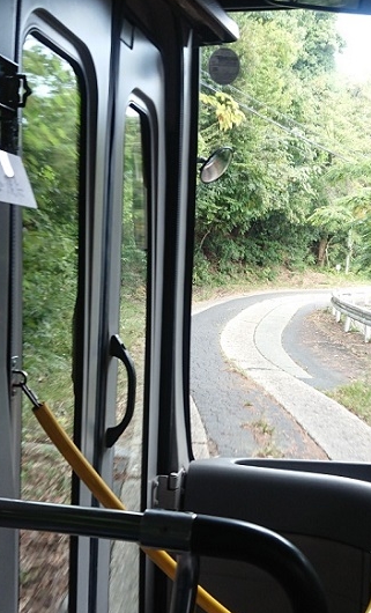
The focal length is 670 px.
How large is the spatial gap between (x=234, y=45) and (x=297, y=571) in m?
2.15

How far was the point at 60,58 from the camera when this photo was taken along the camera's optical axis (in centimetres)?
161

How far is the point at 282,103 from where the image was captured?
241 cm

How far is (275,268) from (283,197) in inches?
10.4

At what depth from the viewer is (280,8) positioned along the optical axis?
2.43m

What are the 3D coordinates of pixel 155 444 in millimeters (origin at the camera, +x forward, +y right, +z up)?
(2616, -117, -540)

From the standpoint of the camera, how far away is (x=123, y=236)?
2.14m

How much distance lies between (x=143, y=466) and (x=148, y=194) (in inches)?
40.0

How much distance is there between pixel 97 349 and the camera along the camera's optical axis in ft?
6.27

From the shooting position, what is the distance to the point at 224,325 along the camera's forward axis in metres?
2.70

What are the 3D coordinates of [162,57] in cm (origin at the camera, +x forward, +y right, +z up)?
(239, -8, 88)

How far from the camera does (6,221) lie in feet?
4.06

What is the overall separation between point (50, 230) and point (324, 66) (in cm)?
125

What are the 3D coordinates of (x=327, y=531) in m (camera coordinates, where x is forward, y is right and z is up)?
(2.15, 0.46, -0.73)

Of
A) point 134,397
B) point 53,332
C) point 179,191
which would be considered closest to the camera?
point 53,332

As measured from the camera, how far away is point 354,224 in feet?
7.82

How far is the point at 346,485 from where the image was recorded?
2162 mm

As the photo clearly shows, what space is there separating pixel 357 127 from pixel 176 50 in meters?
0.69

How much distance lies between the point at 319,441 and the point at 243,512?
0.47m

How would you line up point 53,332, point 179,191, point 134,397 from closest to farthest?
1. point 53,332
2. point 134,397
3. point 179,191

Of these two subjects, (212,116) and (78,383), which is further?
(212,116)

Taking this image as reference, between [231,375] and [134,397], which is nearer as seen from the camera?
[134,397]

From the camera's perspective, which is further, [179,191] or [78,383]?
[179,191]
